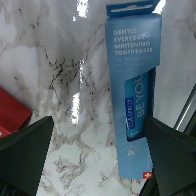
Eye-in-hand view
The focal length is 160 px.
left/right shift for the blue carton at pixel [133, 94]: Right 2.8 cm.
